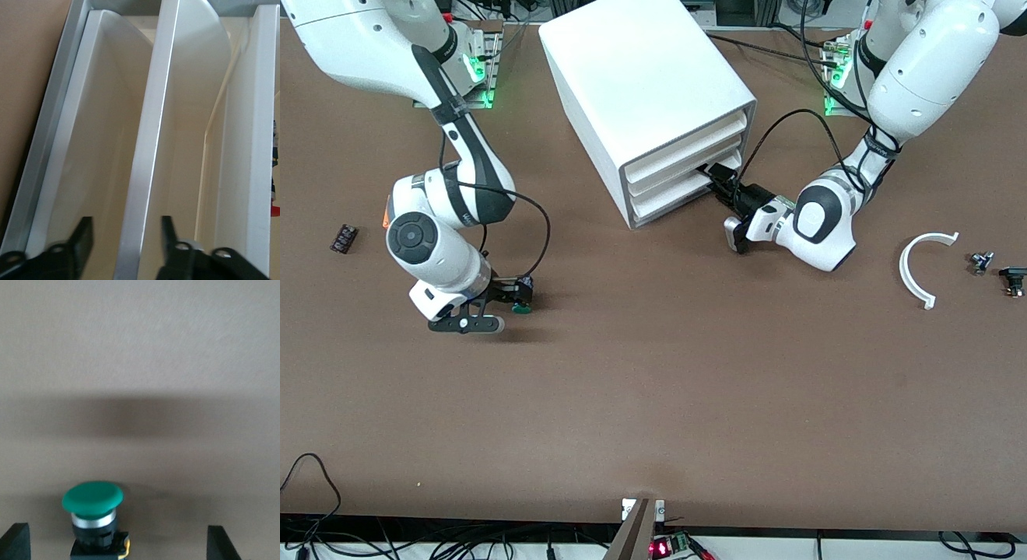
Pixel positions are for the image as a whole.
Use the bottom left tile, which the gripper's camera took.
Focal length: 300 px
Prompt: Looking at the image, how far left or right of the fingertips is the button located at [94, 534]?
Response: 1.8cm to the left

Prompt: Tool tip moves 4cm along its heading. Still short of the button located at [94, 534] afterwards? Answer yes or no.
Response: no

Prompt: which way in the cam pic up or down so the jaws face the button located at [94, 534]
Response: down

